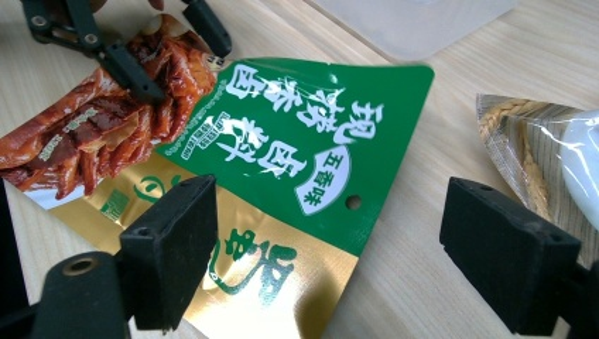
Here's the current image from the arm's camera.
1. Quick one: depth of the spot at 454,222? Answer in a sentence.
The spot at 454,222 sits about 9.1 centimeters away.
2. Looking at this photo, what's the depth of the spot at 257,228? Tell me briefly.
Somewhere near 15.1 centimeters.
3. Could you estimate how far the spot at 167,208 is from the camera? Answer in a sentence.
It's roughly 7.5 centimeters from the lens.
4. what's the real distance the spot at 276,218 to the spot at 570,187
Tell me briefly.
Estimated: 12.7 centimeters.
